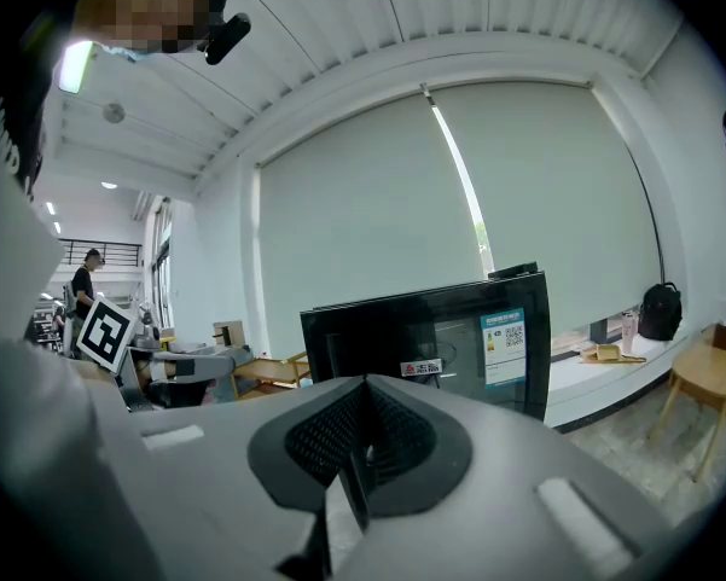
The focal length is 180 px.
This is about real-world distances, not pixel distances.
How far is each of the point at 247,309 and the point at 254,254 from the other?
46.6cm

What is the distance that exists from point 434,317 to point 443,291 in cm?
3.6

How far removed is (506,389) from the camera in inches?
7.79

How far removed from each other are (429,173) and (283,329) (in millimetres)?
1498

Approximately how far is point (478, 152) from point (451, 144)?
18.1 cm

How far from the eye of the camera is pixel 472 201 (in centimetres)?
87.2

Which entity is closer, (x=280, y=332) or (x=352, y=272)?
(x=352, y=272)

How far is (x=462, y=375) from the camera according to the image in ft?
0.725

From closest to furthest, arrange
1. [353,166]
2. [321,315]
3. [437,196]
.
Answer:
[321,315], [437,196], [353,166]

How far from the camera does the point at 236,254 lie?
1310mm

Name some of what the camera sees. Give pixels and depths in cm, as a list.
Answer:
- labelled door [466,344]: 21.8 cm

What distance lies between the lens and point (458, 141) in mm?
856

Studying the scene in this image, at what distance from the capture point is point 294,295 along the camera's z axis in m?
1.309

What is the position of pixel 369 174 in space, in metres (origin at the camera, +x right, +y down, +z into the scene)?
(0.036, -0.767, 1.087)

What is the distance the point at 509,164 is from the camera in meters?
0.753

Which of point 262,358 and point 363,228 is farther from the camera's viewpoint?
point 262,358

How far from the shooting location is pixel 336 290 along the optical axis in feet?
3.901

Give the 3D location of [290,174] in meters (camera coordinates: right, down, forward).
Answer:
(-0.608, -0.962, 1.318)
